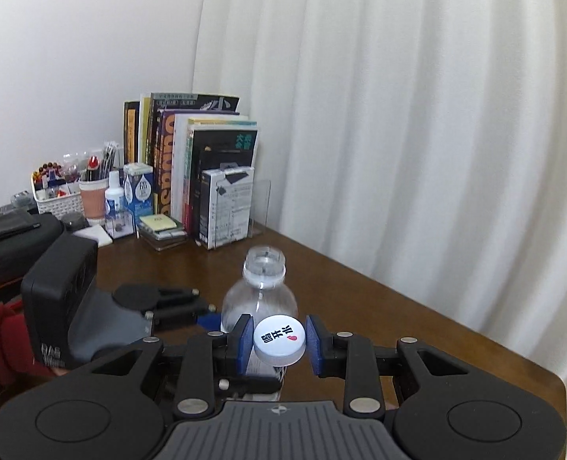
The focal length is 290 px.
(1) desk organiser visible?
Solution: yes
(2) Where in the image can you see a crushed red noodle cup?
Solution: not found
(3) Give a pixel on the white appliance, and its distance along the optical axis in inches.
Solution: white appliance not visible
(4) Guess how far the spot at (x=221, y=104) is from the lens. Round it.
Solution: 25 inches
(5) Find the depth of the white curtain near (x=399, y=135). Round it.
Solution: 20 inches
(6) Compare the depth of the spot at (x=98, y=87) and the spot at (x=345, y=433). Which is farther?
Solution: the spot at (x=98, y=87)
